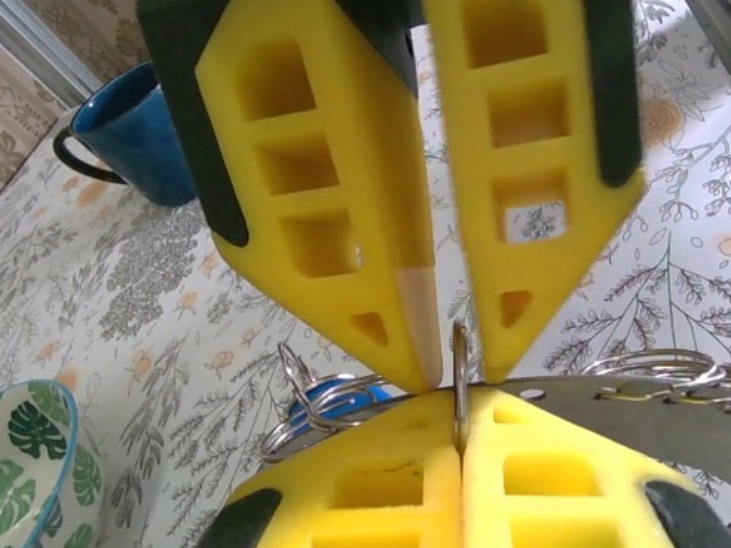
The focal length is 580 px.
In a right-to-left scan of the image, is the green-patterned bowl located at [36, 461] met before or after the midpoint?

after

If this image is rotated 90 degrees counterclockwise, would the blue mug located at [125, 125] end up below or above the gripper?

below

